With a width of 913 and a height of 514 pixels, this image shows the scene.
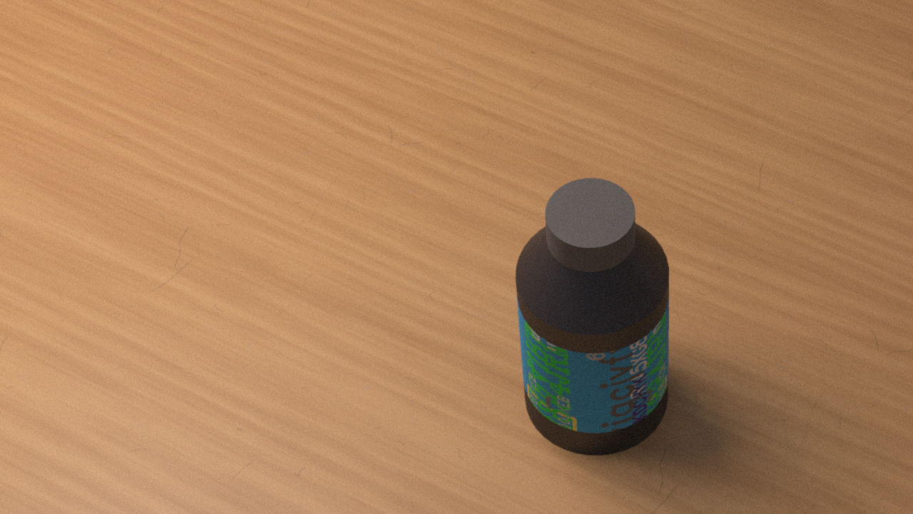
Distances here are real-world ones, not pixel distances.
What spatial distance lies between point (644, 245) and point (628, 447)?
0.091 meters

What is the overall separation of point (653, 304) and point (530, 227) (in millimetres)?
130

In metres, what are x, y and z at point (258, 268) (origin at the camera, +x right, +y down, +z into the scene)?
(-0.077, 0.004, 0.888)

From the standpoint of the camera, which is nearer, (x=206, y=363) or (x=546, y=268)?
(x=546, y=268)

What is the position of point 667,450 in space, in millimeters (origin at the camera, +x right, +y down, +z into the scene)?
(77, 70, 823)

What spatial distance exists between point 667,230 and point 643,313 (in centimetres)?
12.3

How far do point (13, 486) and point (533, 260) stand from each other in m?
0.215

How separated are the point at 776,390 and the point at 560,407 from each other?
0.087 metres

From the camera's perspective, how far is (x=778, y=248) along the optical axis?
2.876 ft

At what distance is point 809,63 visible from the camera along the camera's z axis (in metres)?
0.934

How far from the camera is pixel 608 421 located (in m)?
0.807

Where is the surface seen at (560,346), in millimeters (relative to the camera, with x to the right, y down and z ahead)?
(36, 31, 775)

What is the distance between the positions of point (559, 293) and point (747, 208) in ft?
0.499

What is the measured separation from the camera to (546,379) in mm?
797

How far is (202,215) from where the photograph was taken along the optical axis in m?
0.906

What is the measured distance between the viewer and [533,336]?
0.783 m

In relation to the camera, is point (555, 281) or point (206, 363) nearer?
point (555, 281)

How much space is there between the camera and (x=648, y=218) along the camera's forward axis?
0.890m

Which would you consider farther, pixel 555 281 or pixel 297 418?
pixel 297 418

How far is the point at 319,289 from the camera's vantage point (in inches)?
34.61

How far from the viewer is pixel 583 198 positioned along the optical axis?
0.759 m
